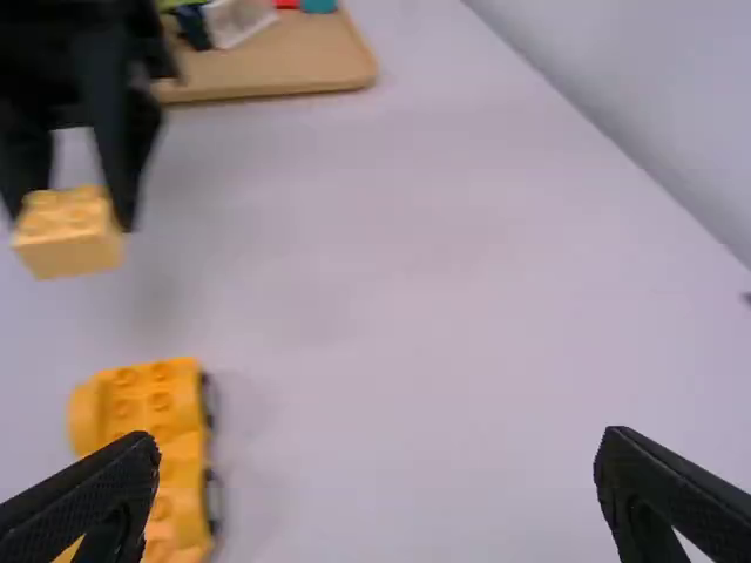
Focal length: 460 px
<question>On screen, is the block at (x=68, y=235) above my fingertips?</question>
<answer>Yes.</answer>
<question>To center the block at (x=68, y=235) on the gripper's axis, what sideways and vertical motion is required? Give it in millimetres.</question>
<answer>left by 117, then up by 15</answer>
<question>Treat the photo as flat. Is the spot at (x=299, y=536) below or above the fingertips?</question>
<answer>Below.</answer>
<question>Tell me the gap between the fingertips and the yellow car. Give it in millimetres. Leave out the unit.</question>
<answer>155</answer>
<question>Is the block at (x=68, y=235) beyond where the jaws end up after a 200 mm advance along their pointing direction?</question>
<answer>No.</answer>
